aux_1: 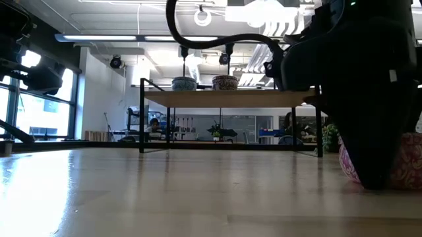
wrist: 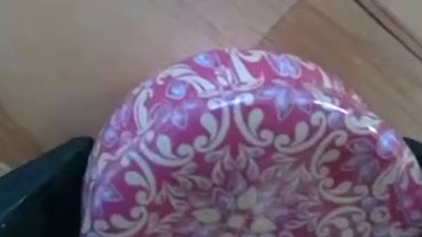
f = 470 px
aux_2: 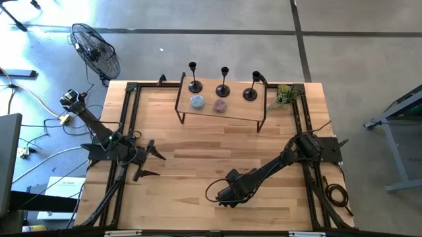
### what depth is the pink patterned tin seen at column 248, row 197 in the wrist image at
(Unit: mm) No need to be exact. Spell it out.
Seventy-seven millimetres.

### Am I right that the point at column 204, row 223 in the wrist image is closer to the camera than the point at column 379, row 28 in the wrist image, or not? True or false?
True.

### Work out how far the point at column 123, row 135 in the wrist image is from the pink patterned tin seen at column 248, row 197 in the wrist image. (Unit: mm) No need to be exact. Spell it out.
Twenty-three millimetres.

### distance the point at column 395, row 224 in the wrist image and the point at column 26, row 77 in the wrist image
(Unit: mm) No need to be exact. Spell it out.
Seventy-seven millimetres.

